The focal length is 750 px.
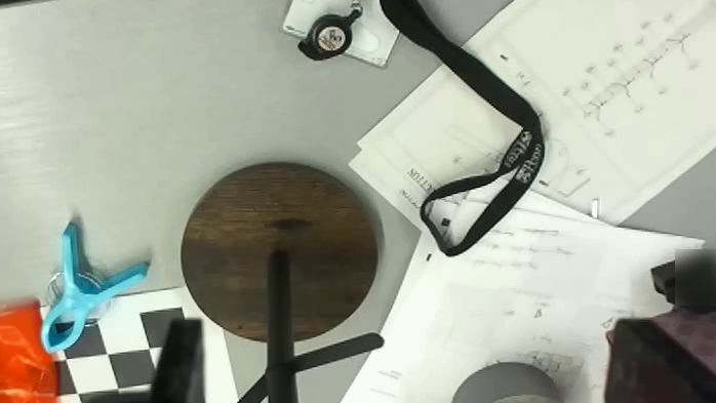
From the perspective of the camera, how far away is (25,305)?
647mm

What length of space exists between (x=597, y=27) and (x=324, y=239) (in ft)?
0.866

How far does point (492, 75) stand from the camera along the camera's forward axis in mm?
602

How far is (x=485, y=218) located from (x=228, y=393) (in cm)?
29.3

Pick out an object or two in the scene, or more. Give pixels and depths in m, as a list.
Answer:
- lanyard (490, 81): 0.603 m

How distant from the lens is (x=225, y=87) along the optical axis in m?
0.588

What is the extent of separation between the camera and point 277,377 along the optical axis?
0.463m

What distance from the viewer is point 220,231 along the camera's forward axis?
62.3 centimetres

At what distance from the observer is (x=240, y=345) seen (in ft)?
2.262

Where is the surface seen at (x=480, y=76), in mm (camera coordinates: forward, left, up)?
(601, -91, 95)

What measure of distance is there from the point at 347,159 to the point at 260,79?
3.84 inches

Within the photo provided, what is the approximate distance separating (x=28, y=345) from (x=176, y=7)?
0.334m

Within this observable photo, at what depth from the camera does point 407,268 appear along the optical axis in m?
0.674

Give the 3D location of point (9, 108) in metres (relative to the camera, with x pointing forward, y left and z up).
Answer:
(0.572, 0.276, 0.075)

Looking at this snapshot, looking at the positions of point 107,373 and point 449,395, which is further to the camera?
point 449,395

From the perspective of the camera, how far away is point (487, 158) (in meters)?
0.639

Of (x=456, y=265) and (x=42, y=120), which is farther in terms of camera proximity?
(x=456, y=265)
